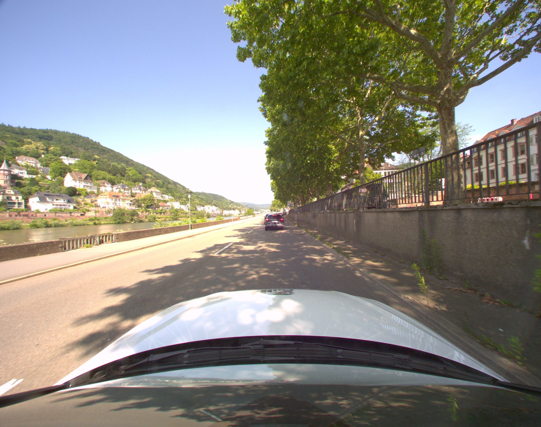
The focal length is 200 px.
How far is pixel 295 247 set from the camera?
9000mm

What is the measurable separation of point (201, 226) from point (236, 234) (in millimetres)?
12181

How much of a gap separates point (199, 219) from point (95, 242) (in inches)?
833

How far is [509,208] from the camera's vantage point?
286 cm

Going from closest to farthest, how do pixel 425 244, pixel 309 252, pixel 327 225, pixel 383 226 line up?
pixel 425 244 → pixel 383 226 → pixel 309 252 → pixel 327 225

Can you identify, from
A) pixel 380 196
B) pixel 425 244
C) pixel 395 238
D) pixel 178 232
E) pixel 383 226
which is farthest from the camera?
pixel 178 232

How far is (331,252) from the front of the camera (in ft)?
24.9

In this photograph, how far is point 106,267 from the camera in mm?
6566

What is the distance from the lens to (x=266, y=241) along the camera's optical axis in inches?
444

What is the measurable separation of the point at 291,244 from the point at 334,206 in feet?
13.5

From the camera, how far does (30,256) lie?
320 inches

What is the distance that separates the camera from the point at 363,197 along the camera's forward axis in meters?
8.15

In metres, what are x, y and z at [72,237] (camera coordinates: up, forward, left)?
(-1.25, 9.99, 9.98)

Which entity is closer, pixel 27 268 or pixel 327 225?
pixel 27 268

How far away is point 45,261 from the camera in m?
7.35

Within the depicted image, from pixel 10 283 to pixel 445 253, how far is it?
10.3 m

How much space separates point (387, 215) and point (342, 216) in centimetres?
425

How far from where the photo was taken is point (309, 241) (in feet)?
36.2

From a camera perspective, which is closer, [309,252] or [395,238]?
[395,238]

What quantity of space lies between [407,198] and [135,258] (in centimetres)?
957

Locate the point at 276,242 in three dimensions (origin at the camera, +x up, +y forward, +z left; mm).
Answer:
(-1591, 10769, -124)

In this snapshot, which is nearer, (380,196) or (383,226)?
(383,226)

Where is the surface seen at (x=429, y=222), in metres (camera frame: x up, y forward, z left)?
(-0.22, 4.37, -3.35)
